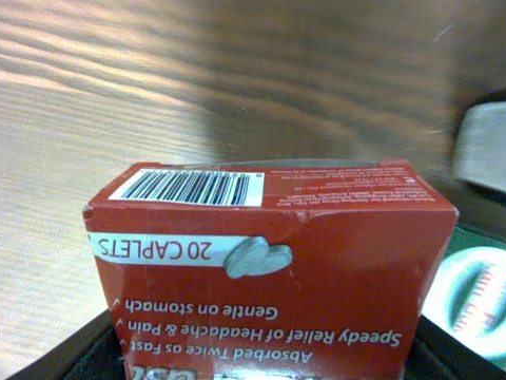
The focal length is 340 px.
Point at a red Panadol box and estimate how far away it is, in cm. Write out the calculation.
Position in the image: (267, 259)
Edge pixels: (99, 270), (436, 269)
Span in the image = √((436 - 99)² + (270 - 269)²) = 337 px
Physical span ≈ 6.3 cm
Depth = focal length · physical span / span in the image = 340 · 6.3 / 337 = 6.4 cm
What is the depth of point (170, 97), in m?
0.18
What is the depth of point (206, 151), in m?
0.18
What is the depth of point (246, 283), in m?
0.07
